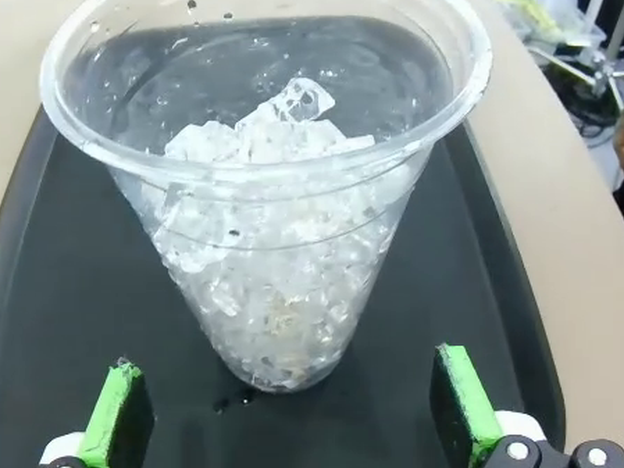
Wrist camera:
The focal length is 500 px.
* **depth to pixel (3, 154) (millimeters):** 288
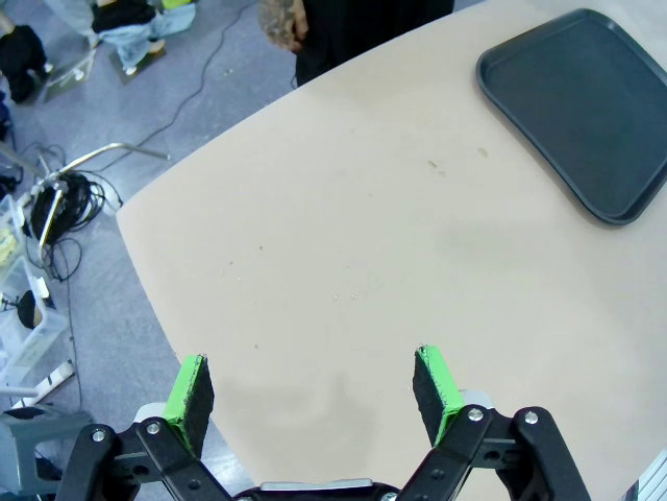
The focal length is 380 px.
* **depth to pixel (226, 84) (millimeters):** 1592
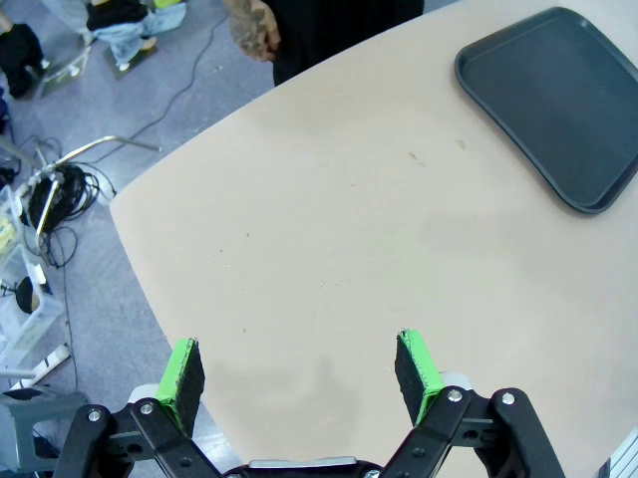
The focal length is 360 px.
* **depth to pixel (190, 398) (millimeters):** 113
